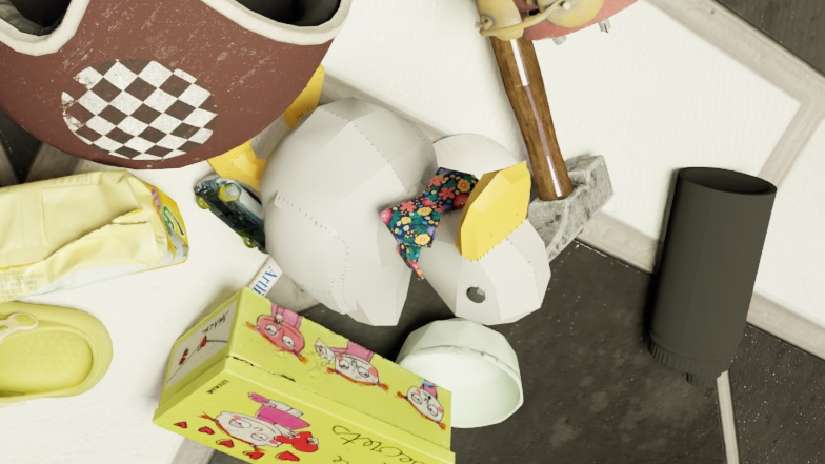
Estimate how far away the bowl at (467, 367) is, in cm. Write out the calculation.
Endpoints: (426, 324), (508, 418)
Actual span ≈ 11.0 cm
Span in the image = √((508 - 426)² + (418 - 324)²) = 125 px
Focal length ≈ 970 px
Depth = focal length × actual span / span in the image = 970 × 11.0 / 125 = 85.4 cm
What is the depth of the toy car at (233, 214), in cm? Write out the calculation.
Endpoints: (194, 186), (266, 245)
Actual span ≈ 7.5 cm
Span in the image = √((266 - 194)² + (245 - 186)²) = 93 px
Depth = focal length × actual span / span in the image = 970 × 7.5 / 93 = 78.2 cm
